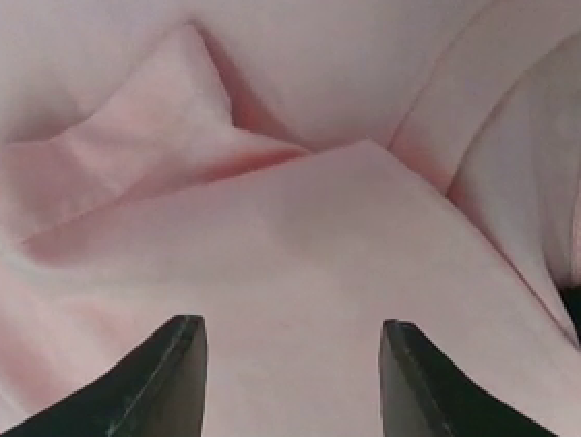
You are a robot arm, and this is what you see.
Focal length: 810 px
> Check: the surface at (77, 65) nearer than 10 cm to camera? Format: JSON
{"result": false}
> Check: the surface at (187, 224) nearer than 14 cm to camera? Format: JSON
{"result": false}
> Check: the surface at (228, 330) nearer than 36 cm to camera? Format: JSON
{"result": true}
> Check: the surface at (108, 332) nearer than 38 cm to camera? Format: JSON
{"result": true}
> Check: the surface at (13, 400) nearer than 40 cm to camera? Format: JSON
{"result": true}
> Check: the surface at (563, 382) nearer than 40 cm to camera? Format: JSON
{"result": true}
